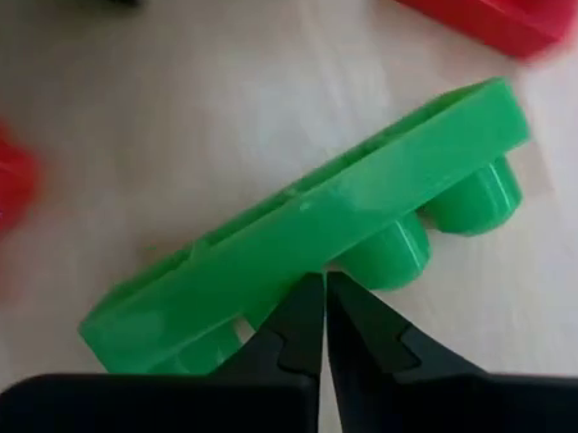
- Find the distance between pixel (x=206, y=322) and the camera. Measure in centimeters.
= 10.5
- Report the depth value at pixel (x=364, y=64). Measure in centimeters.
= 13.5
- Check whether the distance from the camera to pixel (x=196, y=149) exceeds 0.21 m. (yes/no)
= No.
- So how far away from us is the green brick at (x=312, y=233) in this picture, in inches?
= 4.2
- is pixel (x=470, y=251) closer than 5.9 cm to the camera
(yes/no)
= No.
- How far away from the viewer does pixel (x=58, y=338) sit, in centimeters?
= 12.7
